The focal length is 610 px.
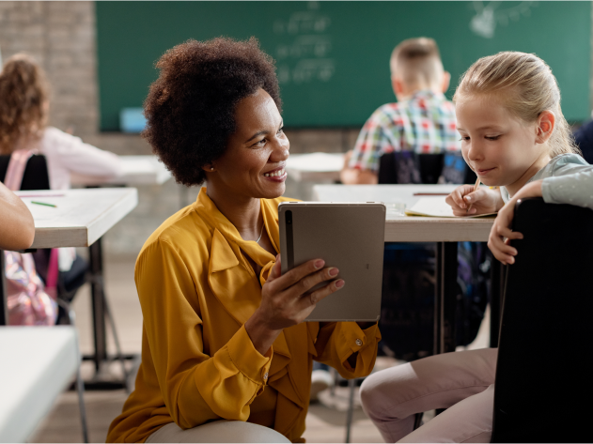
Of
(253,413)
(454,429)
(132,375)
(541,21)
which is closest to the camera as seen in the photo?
(454,429)

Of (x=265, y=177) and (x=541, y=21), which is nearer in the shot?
(x=265, y=177)

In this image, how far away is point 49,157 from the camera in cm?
252

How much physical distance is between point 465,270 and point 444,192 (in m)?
0.47

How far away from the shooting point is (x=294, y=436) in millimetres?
1119

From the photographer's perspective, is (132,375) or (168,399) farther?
(132,375)

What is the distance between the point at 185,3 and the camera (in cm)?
451

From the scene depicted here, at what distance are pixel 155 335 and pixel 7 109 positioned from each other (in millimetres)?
1781

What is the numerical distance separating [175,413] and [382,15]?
4.18m

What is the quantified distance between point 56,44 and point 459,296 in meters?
3.80

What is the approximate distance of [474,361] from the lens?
1.17 m

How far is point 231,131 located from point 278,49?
372 cm

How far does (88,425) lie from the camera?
2.11m

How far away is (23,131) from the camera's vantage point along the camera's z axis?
2.40 meters

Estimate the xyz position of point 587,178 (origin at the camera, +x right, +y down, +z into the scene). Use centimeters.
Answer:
(37, -6, 78)

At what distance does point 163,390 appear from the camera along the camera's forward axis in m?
0.97

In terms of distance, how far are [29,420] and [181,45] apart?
94 cm

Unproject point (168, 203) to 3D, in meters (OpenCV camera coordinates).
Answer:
(-1.00, -0.15, 4.82)

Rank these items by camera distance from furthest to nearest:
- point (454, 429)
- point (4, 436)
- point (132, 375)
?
point (132, 375) → point (454, 429) → point (4, 436)

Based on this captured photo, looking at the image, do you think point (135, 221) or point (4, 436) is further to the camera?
point (135, 221)

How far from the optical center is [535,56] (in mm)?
1136

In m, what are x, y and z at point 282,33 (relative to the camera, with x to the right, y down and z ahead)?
(-0.11, -1.42, 4.60)

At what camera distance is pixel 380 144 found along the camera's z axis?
2.46 meters
